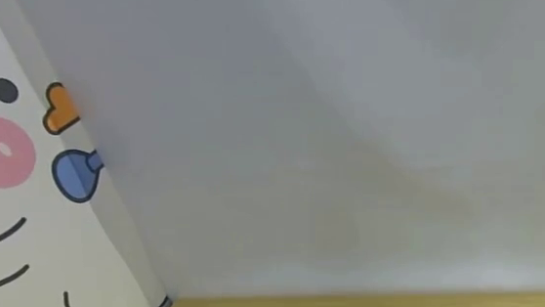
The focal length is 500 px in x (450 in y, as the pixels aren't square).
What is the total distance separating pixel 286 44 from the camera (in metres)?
0.679

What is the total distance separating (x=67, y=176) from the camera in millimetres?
737

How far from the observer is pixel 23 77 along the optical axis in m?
0.700

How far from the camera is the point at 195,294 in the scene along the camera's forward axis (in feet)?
2.800

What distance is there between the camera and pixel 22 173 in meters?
0.678

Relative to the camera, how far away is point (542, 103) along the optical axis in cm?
57.1

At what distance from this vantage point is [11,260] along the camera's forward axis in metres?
0.661

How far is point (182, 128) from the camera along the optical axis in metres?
0.767

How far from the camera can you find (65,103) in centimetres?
75.1
